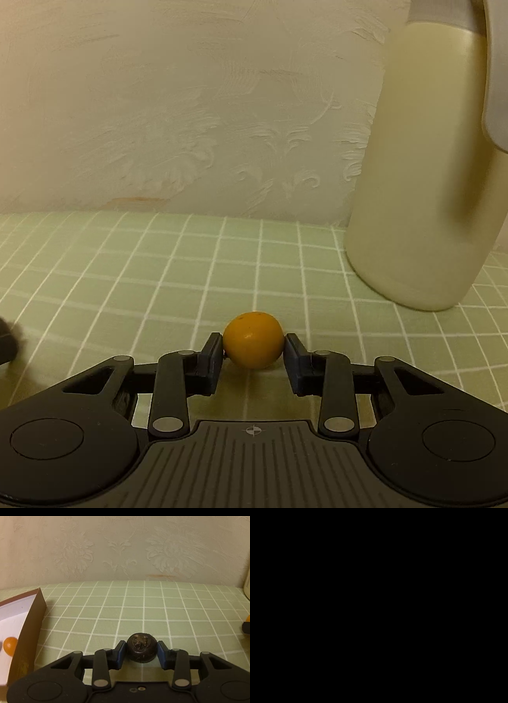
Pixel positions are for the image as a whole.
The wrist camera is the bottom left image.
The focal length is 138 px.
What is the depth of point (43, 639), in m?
0.170
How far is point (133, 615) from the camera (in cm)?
22.1
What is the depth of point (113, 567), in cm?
32.8
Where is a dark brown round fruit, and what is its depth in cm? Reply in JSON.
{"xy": [141, 649], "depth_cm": 13.8}
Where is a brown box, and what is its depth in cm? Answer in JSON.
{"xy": [29, 633], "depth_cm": 15.2}
